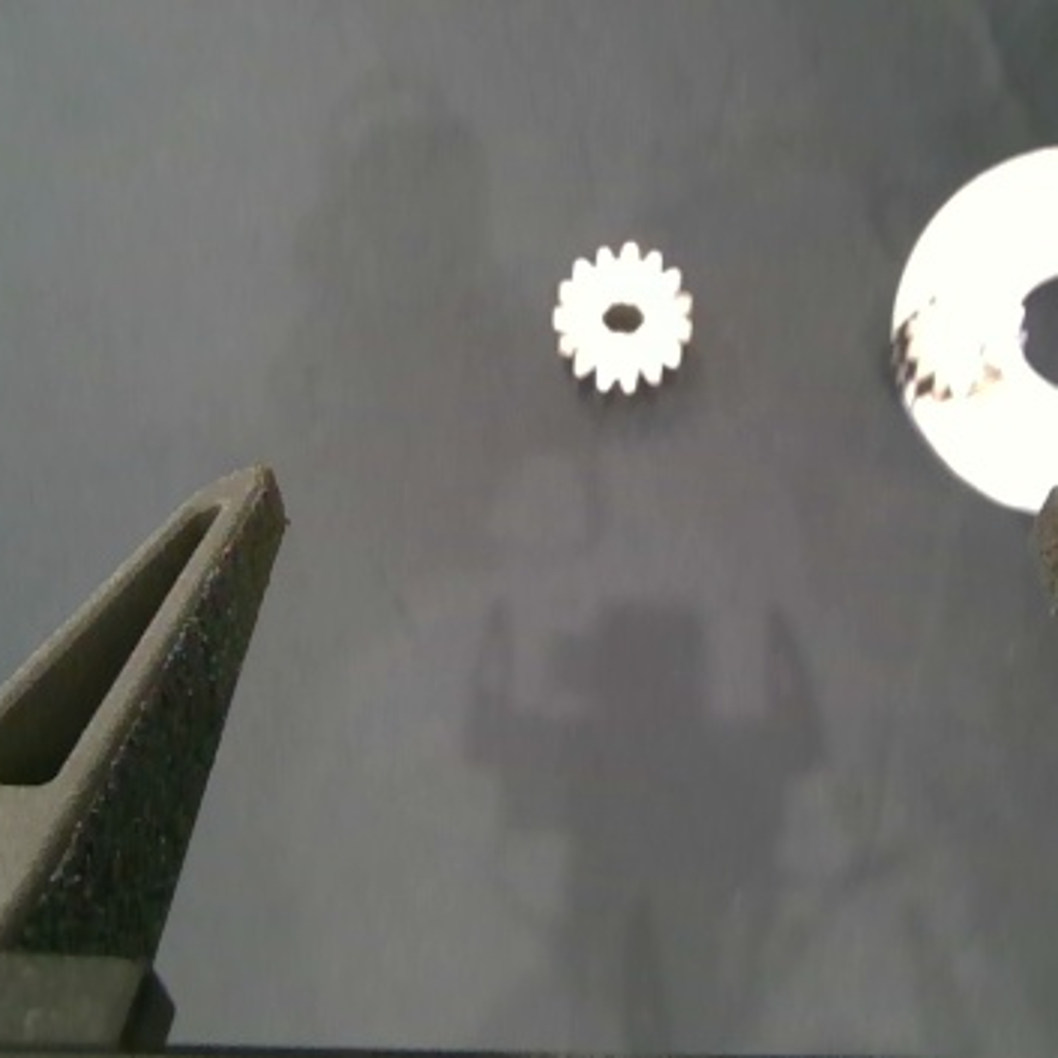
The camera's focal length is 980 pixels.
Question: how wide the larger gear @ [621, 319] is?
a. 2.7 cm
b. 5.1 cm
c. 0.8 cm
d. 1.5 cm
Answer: b

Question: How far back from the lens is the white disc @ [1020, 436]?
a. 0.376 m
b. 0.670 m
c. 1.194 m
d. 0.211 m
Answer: a

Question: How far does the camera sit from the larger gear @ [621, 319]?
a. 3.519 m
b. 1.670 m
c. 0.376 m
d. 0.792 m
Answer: c

